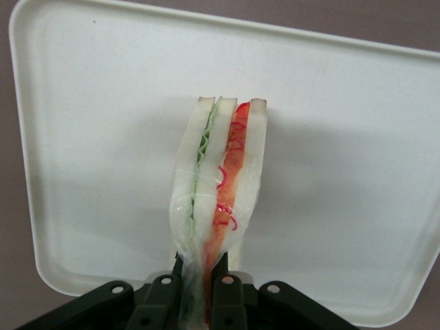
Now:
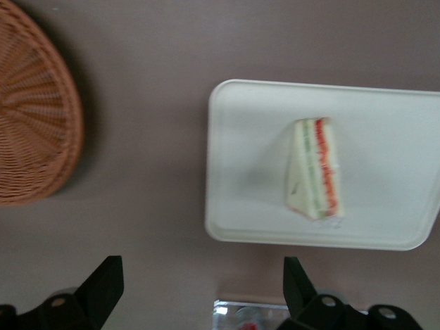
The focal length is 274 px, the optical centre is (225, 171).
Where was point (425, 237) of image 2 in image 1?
[410, 306]
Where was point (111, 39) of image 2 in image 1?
out of view
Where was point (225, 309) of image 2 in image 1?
out of view
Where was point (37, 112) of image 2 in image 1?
out of view
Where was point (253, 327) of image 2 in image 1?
out of view
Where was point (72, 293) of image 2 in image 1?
on the gripper
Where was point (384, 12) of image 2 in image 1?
out of view
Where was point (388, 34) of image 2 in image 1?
out of view
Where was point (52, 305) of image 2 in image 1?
on the gripper
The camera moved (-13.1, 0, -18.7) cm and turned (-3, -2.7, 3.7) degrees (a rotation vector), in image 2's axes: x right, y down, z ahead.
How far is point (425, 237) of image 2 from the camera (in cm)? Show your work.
Match in image 1: (410, 306)
Lens distortion: small
With the camera's turn undone = (410, 306) rotated by (3, 2.7, -3.7) degrees = (433, 280)
Parallax in y = 280 - 237 = 43 px
Pixels from centre = 280 - 171 = 109 px
Depth = (focal length * move down - pixels from centre * move ahead) / parallax = (274 * 0 - 109 * (-18.7)) / 43 = (0 - (-2038.3)) / 43 = 2038.3 / 43 = 47.4 cm
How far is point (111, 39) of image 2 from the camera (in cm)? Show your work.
Match in image 1: out of view, so can't triangulate
Depth: about 36.2 cm
